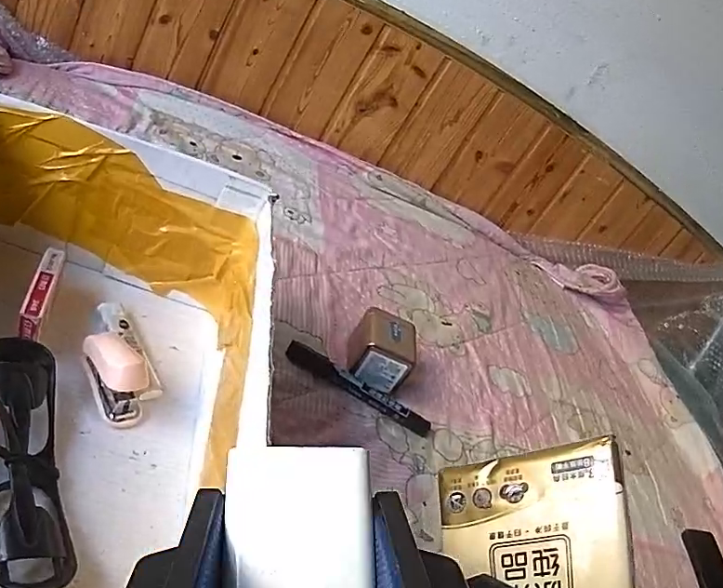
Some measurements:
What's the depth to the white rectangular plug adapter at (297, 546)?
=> It's 10.0 cm away.
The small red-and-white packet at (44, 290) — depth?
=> That's 31.9 cm.
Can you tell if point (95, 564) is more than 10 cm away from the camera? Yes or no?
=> yes
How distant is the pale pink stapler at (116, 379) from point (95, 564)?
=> Roughly 10.8 cm.
